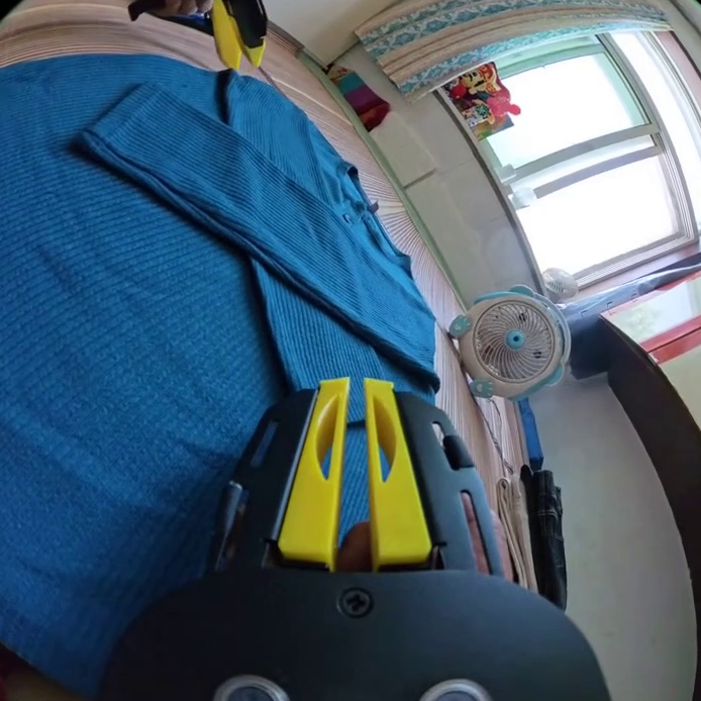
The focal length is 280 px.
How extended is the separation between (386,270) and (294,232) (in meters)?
0.350

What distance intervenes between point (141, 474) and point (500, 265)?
3.004 meters

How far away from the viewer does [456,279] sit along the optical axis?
2.676 metres

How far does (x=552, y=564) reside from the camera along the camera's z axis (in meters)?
0.593

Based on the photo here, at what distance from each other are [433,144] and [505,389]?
2.321m

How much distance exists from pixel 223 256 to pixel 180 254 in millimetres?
59

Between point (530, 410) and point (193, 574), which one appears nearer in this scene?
point (193, 574)

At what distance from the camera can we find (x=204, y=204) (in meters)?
0.299

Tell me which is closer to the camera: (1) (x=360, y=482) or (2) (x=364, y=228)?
(1) (x=360, y=482)

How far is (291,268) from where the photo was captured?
387 mm

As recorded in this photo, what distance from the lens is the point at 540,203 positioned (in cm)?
247.8

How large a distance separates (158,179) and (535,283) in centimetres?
310.4

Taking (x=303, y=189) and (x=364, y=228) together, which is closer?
(x=303, y=189)

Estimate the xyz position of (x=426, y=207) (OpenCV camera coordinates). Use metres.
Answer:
(0.704, -1.357, 2.452)

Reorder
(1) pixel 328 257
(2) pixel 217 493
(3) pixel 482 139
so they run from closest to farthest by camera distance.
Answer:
(2) pixel 217 493 < (1) pixel 328 257 < (3) pixel 482 139

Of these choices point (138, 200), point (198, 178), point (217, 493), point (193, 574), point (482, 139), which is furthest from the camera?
point (482, 139)

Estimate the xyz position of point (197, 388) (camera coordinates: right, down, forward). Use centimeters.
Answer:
(-13.8, 3.1, 23.2)

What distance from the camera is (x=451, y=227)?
2.482m

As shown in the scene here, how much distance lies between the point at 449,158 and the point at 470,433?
99.01 inches

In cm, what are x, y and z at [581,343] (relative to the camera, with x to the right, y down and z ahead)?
(211.9, -11.9, 209.6)

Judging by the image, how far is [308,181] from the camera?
55.5 cm

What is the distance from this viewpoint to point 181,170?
0.286m

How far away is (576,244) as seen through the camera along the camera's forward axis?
8.447 ft
